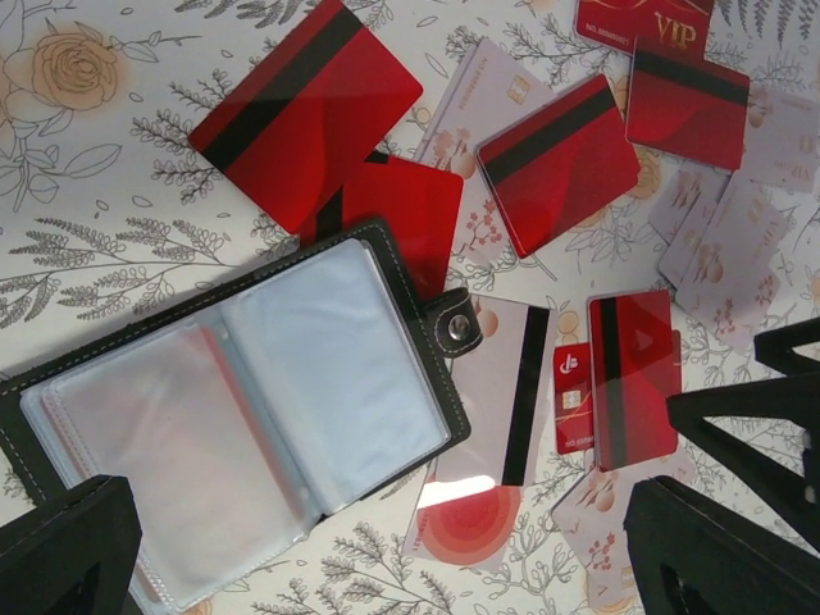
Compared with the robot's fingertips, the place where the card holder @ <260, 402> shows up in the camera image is higher.
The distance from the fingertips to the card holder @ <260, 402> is 119 millimetres.
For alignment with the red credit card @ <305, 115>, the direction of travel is left.
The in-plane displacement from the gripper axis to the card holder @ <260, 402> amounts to 45 millimetres left and 48 millimetres down.
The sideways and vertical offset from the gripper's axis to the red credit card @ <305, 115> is 31 millimetres left and 47 millimetres up.
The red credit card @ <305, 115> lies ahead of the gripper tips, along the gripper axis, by 157 millimetres.
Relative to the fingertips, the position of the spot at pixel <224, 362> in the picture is higher.
